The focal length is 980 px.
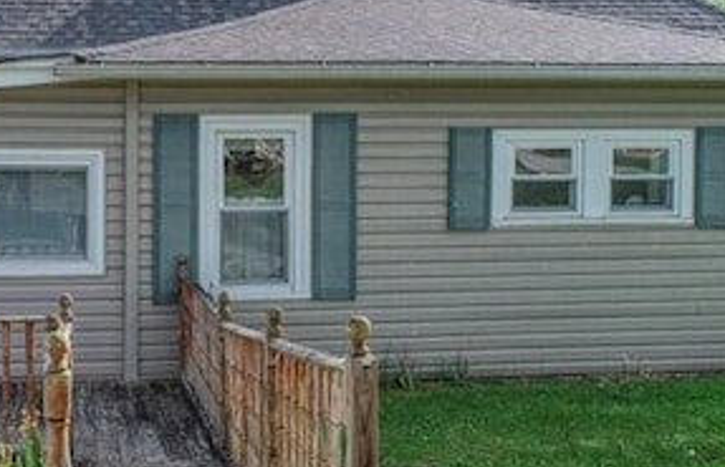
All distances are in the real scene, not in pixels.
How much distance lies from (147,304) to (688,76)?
5219mm

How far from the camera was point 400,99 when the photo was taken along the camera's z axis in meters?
9.05

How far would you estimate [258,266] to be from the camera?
890cm

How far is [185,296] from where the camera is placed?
8162 millimetres

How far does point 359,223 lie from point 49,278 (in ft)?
9.34

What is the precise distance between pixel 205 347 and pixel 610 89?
4.79 metres

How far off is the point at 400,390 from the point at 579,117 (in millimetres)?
3060

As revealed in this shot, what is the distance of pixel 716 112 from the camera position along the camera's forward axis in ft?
32.5

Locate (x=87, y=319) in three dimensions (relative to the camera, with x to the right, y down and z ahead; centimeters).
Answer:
(-241, 76, 837)

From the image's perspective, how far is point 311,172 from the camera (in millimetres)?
8866

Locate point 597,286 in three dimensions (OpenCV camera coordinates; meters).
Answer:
(2.18, 0.49, 9.78)

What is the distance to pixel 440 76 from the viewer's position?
863 centimetres

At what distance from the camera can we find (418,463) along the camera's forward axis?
669cm

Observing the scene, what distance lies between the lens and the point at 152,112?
27.5ft

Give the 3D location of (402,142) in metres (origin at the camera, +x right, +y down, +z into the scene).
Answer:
(0.35, -0.84, 9.09)

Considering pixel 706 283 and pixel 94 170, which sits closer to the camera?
pixel 94 170

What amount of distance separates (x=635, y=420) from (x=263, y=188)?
3591mm

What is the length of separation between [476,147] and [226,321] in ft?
12.8

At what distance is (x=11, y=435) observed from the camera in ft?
19.3

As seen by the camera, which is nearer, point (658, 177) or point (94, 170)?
point (94, 170)
